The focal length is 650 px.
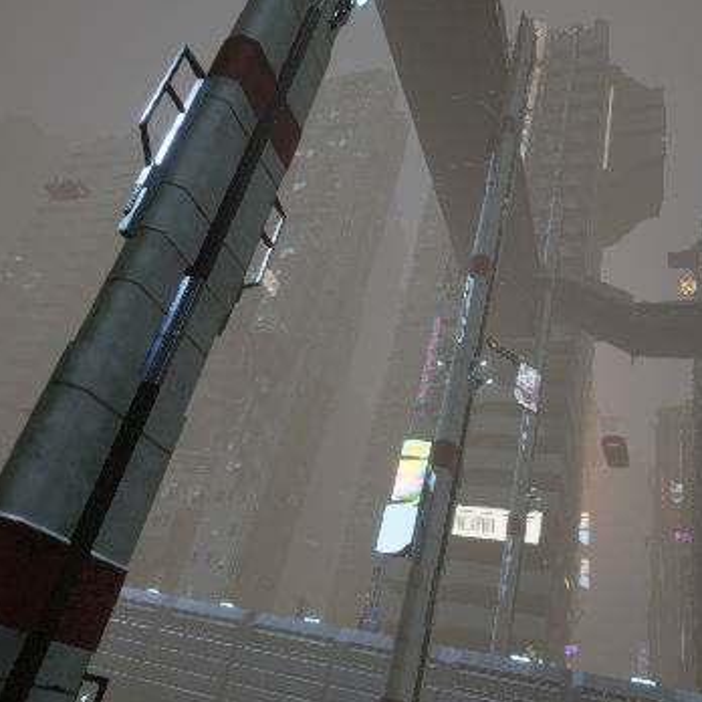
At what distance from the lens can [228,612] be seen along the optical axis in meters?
37.5

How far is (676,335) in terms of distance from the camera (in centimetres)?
4456

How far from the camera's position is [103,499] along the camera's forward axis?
836 cm

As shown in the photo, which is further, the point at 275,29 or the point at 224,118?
the point at 275,29

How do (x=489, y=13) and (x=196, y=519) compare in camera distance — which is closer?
(x=489, y=13)

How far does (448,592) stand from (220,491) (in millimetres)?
24547

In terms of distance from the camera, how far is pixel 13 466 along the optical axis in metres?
7.78

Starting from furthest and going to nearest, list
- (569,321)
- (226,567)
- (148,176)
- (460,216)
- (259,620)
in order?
(226,567) > (569,321) > (460,216) > (259,620) > (148,176)

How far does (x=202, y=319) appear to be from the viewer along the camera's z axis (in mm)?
10570

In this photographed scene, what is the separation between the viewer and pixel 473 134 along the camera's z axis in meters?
39.1

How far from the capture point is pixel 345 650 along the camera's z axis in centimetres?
3331

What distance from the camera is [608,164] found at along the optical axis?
68.2 m

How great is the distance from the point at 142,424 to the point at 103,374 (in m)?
0.89

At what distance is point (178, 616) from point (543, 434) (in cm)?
2903

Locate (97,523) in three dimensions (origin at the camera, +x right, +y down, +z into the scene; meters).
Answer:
(-3.26, 2.25, 8.23)

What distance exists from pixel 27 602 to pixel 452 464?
17.8 m

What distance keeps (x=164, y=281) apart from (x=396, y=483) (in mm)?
16196

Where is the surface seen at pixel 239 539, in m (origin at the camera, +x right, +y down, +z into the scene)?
(-9.98, 17.00, 56.41)

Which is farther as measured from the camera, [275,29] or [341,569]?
[341,569]

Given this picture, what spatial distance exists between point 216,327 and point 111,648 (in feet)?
115

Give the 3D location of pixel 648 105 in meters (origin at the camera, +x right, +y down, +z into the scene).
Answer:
(31.82, -25.76, 70.94)

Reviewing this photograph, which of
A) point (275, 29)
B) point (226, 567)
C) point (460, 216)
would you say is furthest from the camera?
point (226, 567)

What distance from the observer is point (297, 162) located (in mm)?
82918
